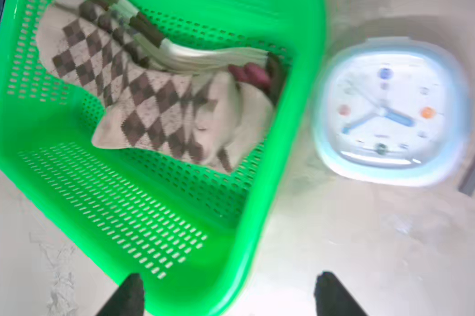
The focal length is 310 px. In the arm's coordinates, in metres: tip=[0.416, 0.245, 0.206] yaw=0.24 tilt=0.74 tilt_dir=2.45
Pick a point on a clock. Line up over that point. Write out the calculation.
Clock: at (393, 102)
Spot straight below the gripper: (338, 206)
Offset right in the image ≈ 0.045 m
Offset up in the image ≈ 0.076 m
Image right, in the arm's axes = (cos(yaw), sin(yaw)) = (cos(0.24), sin(0.24)) = (0.971, 0.238)
Image up, in the arm's axes = (-sin(yaw), cos(yaw)) = (-0.238, 0.971)
Move = offset right × image right + offset up × image up = 0.045 × (0.971, 0.238) + 0.076 × (-0.238, 0.971) = (0.026, 0.085) m
New position = tip + move = (0.416, 0.245) + (0.026, 0.085) = (0.442, 0.330) m
Length of the move = √(0.026² + 0.085²) = 0.089 m
Lined up before the move (within 0.02 m)? 0.089 ≥ 0.02, so no
